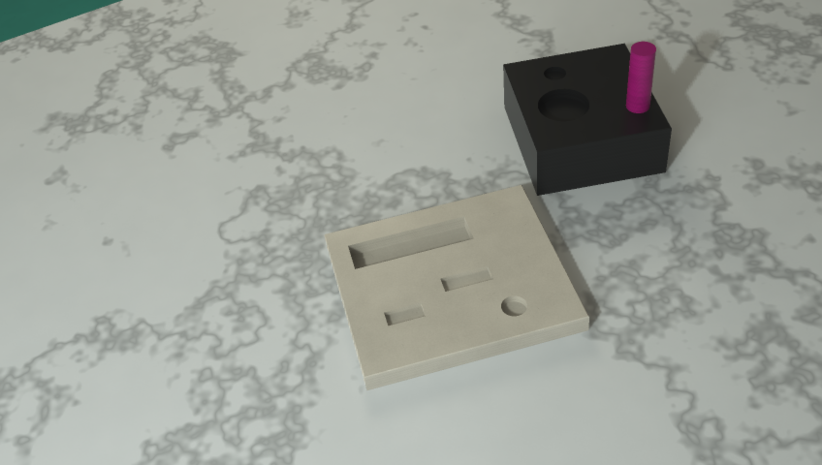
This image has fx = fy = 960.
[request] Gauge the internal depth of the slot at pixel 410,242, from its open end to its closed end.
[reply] 0.9 cm
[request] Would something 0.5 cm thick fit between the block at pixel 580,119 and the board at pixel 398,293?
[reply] yes
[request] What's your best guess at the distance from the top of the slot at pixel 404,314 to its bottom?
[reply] 0.3 cm
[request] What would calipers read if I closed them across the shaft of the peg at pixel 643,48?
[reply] 1.4 cm
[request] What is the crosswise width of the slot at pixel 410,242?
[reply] 1.9 cm
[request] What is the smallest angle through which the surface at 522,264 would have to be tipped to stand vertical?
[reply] 90°
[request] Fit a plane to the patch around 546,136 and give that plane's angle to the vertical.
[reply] 90°
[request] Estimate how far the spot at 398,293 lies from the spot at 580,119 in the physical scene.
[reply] 15.5 cm
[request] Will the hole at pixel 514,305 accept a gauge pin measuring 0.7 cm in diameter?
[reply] yes
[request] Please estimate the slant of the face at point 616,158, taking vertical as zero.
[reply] 0°
